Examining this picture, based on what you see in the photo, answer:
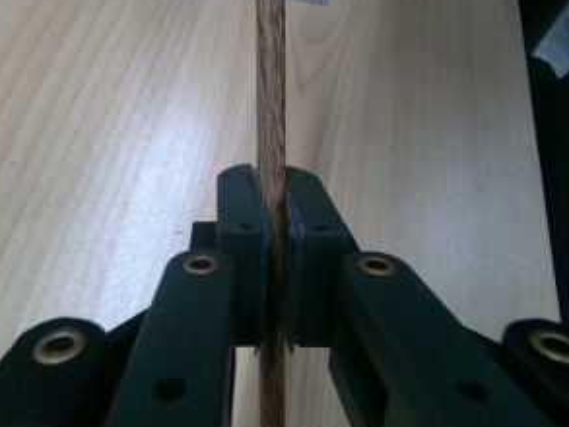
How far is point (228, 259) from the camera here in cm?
7.6

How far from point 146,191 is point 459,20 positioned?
0.562 feet

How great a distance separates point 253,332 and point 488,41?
0.193 meters

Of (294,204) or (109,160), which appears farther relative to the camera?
(109,160)

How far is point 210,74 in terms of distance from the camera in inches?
7.07

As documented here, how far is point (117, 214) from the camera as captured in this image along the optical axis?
147 mm

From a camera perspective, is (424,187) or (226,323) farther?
(424,187)

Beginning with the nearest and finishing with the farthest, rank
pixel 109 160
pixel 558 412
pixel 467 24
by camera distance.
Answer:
1. pixel 558 412
2. pixel 109 160
3. pixel 467 24

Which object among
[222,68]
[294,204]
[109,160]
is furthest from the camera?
[222,68]

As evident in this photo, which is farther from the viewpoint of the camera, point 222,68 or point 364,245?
point 222,68

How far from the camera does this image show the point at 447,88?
0.633ft

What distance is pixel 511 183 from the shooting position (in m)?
0.176

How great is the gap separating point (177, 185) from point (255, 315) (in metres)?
0.086

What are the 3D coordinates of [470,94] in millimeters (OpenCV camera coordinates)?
(81, -52, 193)

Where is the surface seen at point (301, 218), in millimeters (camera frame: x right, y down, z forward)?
(3, 1, 85)

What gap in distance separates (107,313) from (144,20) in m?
0.135

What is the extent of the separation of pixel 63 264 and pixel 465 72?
7.37 inches

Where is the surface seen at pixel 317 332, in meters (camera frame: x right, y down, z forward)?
(0.006, 0.024, 0.086)

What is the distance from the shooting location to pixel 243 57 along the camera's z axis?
0.611ft

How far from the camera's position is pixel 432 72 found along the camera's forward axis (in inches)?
7.70

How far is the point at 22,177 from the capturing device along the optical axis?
147 millimetres

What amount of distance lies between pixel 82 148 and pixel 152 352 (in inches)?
4.98

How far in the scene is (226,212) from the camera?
0.283 ft
